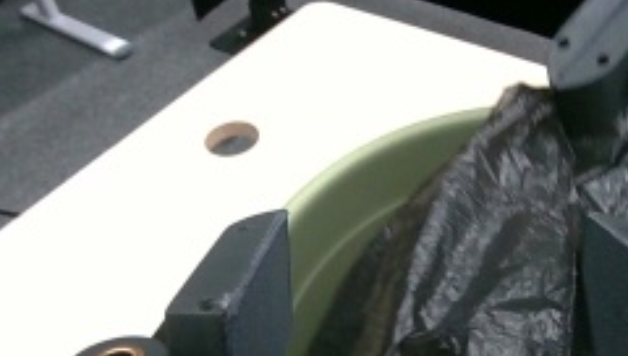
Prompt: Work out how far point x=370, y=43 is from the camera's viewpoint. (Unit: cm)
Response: 62.3

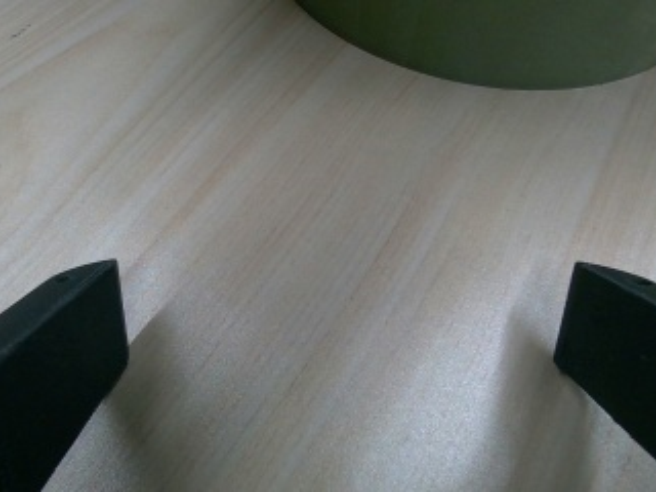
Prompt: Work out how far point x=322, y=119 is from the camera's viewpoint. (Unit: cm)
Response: 12.8

